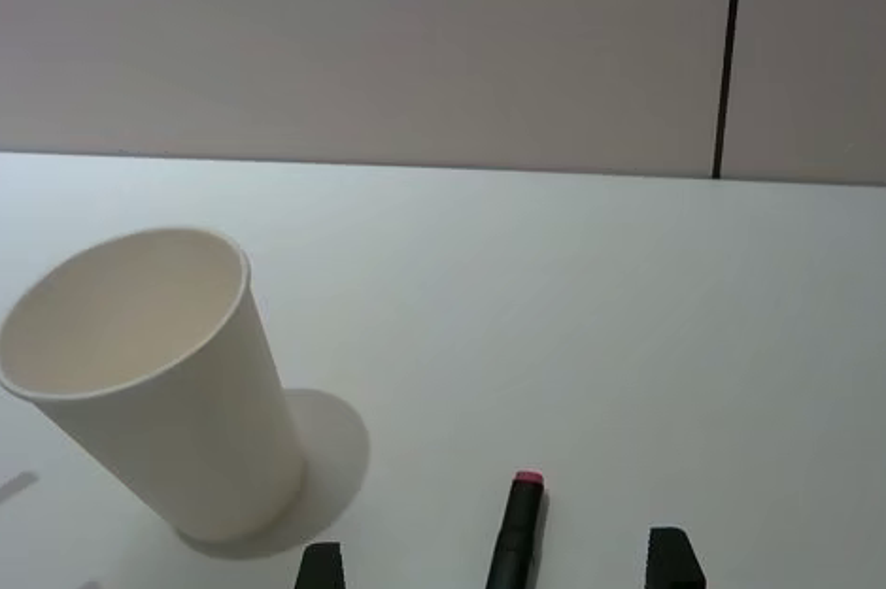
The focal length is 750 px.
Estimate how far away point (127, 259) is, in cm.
29.2
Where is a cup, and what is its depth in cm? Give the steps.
Pixel: (135, 344)
Opposite edges: (59, 266), (303, 466)
Size in the image = √((303 - 59)² + (466 - 266)²) = 315 px
Physical size ≈ 12.6 cm
Depth = focal length × physical size / size in the image = 750 × 12.6 / 315 = 30.0 cm
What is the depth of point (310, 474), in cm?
34.3
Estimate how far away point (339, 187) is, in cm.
49.9
